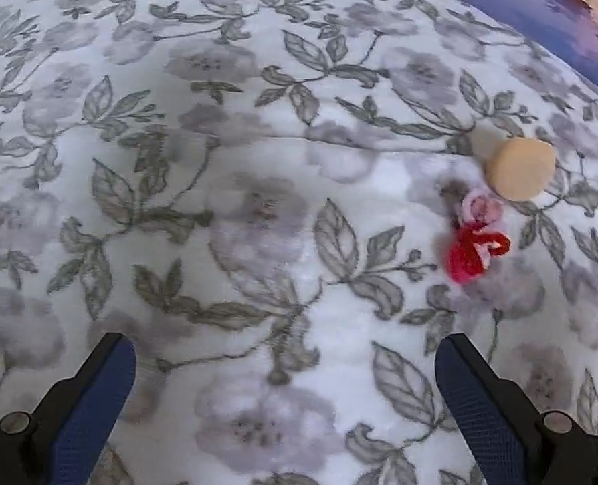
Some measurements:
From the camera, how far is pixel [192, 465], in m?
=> 0.188 meters
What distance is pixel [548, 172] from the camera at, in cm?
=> 23.9 centimeters
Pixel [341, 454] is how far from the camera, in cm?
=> 19.7 centimeters
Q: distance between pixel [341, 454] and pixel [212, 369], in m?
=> 0.083 meters
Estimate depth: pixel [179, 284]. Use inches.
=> 9.0 inches
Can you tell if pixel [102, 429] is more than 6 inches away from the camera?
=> no
